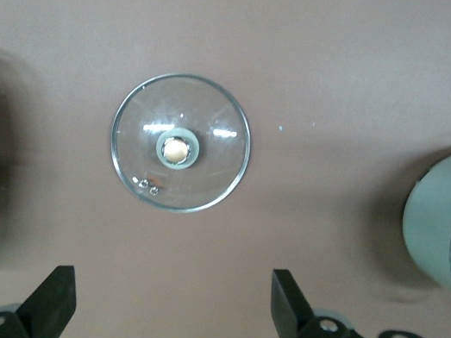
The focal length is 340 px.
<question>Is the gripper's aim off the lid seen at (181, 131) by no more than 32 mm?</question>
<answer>no</answer>
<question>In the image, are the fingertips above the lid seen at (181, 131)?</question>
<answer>no</answer>
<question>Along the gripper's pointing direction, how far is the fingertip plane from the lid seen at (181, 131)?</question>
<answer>388 mm</answer>
